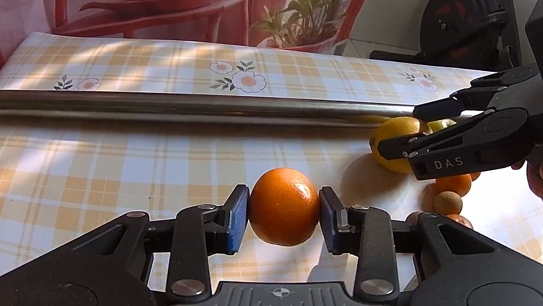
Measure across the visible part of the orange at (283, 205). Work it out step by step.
Real size ≈ 3.6 cm
Endpoints: (280, 245), (287, 168)
Size in the image = √((287 − 280)² + (245 − 168)²) = 77 px
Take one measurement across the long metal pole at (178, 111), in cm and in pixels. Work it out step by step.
Real size ≈ 2.5 cm
Endpoints: (178, 121), (179, 93)
Size in the image = √((179 − 178)² + (121 − 93)²) = 28 px
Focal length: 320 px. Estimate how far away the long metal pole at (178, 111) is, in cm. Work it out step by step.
Distance = focal length × real size / size in the image = 320 × 2.5 / 28 = 28.6 cm
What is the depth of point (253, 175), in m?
0.269
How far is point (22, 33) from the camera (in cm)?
35.6
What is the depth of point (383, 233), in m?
0.085
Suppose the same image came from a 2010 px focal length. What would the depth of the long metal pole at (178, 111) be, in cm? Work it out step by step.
Distance = focal length × real size / size in the image = 2010 × 2.5 / 28 = 179.5 cm
